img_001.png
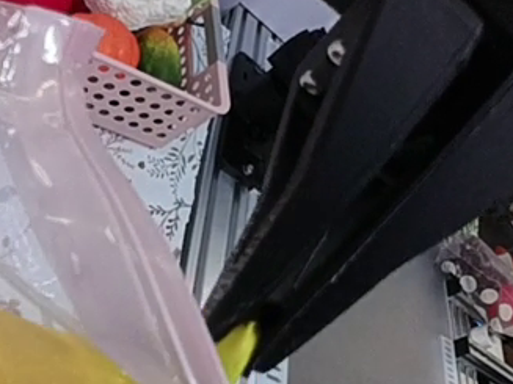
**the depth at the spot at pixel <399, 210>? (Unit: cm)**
9.3

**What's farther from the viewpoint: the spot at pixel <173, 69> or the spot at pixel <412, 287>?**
spot at pixel <412, 287>

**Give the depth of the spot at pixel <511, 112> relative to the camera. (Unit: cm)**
8.9

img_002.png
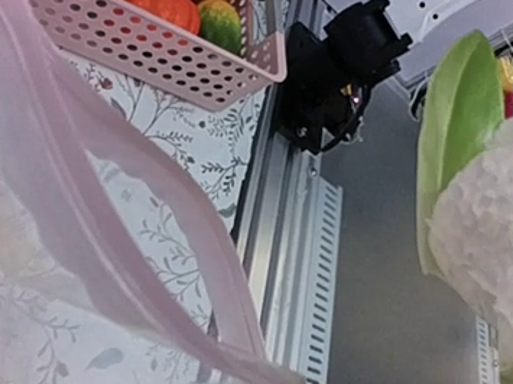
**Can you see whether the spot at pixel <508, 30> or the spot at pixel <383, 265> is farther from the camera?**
spot at pixel <508, 30>

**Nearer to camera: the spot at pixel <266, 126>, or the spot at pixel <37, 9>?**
spot at pixel <37, 9>

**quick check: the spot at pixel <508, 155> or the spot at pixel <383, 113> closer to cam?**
spot at pixel <508, 155>

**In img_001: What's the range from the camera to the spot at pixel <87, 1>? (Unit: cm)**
41.1

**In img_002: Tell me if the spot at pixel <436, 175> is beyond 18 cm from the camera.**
No

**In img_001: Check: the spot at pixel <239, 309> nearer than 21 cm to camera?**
Yes

